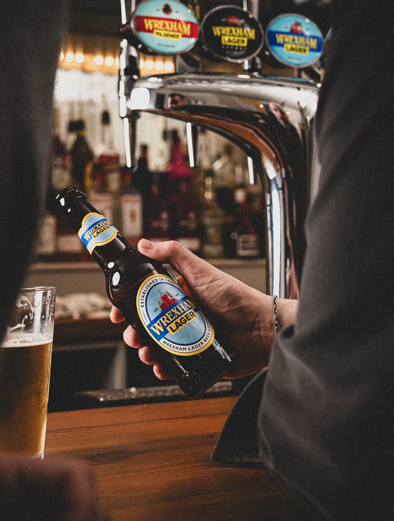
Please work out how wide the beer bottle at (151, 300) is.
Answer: 2.5 inches
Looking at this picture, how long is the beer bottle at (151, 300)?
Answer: 9.8 inches
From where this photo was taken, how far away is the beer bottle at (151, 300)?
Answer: 31.1 inches
